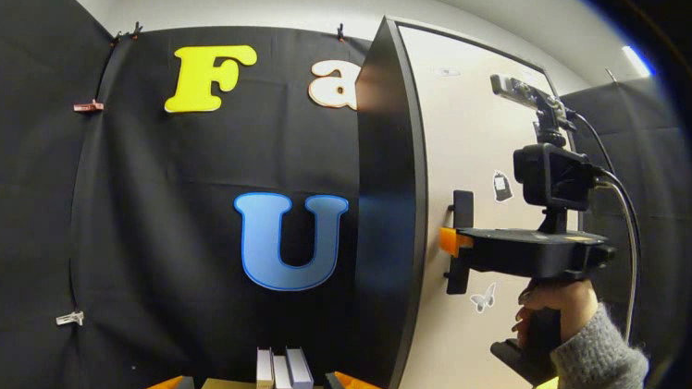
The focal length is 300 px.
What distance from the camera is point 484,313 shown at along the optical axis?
1.286 ft

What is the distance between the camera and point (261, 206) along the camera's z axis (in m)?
0.797

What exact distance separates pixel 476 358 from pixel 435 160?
355mm

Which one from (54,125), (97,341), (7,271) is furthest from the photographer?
(97,341)

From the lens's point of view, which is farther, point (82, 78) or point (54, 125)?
point (82, 78)

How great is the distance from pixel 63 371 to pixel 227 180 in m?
0.804

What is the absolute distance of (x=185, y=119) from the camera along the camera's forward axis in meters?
0.752

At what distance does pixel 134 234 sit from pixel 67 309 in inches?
12.76

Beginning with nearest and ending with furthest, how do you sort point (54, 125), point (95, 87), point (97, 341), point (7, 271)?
point (7, 271)
point (54, 125)
point (97, 341)
point (95, 87)

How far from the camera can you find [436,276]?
0.385m

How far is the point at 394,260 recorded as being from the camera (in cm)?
45.9

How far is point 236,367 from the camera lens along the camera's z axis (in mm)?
703

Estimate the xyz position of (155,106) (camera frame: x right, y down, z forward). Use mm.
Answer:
(-534, -328, 720)

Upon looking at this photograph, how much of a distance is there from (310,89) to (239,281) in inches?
28.63

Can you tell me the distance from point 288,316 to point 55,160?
2.707 feet

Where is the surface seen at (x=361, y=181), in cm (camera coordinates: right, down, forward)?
(3.9, -3.6, 73.2)

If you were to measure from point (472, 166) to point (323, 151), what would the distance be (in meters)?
0.544

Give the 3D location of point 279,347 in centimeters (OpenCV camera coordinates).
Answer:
(-17.0, 51.0, 74.4)

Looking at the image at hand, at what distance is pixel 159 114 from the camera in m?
0.721

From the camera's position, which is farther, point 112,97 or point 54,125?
point 112,97

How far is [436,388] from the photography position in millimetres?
372

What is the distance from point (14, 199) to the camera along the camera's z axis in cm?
32.7

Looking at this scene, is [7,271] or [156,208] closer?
[7,271]
